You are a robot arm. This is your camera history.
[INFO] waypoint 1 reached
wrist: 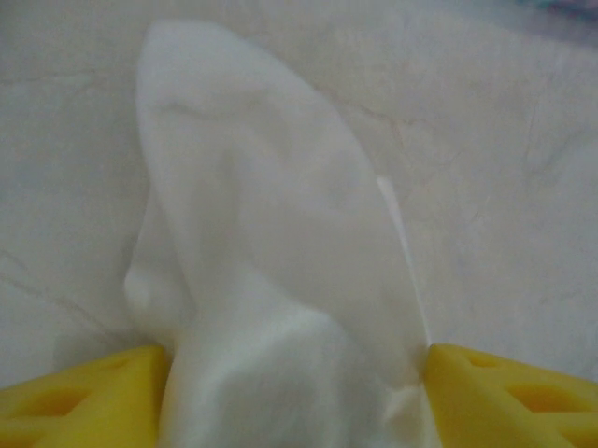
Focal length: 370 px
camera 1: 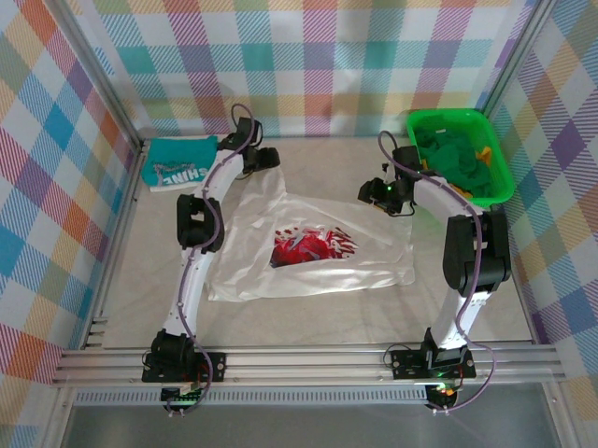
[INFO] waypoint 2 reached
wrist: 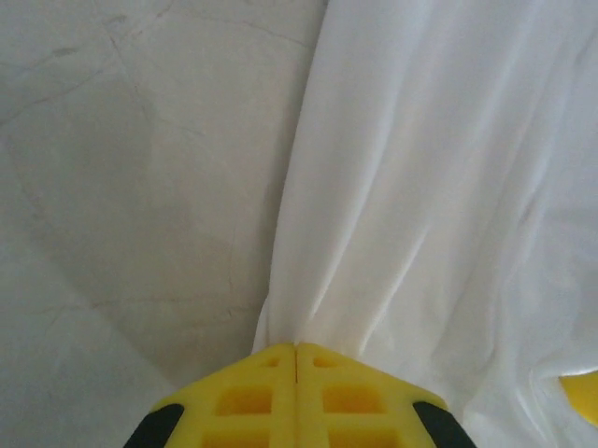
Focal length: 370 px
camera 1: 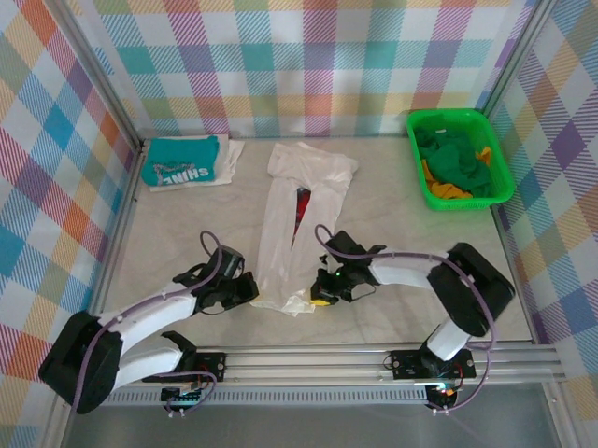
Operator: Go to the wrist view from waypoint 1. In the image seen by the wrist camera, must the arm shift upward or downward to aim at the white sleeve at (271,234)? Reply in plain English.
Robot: Head up to aim at the white sleeve at (271,234).
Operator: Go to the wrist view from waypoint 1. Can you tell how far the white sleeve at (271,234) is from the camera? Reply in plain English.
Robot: That's 9.7 centimeters.
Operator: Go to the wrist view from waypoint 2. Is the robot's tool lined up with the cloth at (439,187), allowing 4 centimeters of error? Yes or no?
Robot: no
